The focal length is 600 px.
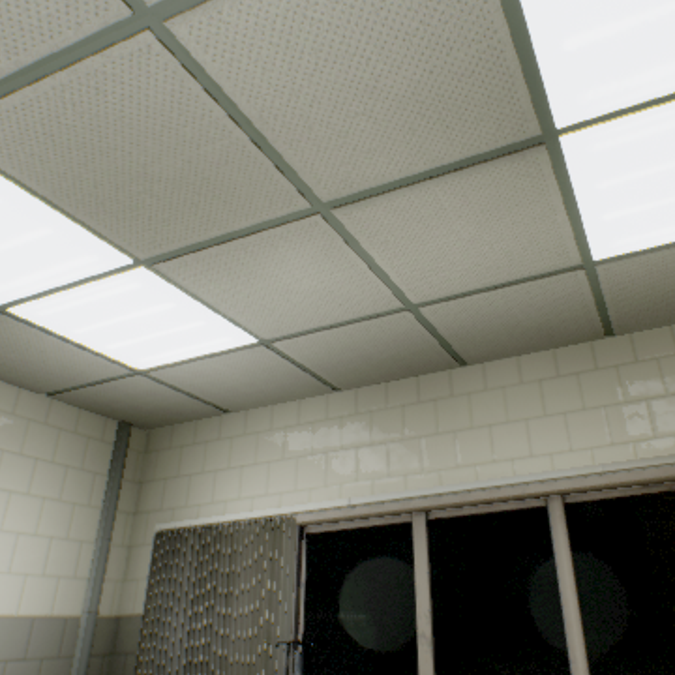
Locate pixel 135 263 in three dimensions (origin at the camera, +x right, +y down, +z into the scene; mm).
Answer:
(-959, -367, 3094)

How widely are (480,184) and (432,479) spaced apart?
2228 millimetres

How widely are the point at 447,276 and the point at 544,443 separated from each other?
1.38 m

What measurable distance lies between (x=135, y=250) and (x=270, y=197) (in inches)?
30.9

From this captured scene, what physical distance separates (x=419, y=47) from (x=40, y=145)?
4.73ft

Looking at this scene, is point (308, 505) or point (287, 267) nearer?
point (287, 267)

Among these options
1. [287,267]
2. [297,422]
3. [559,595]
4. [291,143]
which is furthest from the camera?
[297,422]

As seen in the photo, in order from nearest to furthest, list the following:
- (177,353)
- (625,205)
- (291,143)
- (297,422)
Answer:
(291,143)
(625,205)
(177,353)
(297,422)

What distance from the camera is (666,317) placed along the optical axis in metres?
3.46

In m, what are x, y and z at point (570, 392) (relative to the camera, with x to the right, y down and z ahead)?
(1.53, 0.36, 3.74)

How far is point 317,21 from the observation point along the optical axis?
1.82 m

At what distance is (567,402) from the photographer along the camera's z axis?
3727 millimetres

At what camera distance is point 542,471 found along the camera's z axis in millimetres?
3526

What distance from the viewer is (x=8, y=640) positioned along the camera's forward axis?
4161mm

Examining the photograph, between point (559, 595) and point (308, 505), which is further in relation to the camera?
point (308, 505)

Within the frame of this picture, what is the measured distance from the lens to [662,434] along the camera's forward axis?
3365mm

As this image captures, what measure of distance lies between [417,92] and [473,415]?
251 cm

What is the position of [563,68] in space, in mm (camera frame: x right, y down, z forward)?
(762, -902, 1899)

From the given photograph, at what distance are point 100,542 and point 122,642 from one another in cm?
74

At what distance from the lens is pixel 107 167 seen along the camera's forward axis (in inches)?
96.7

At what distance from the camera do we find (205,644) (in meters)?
4.27

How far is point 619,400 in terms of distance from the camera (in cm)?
356

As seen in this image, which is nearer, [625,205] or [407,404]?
[625,205]
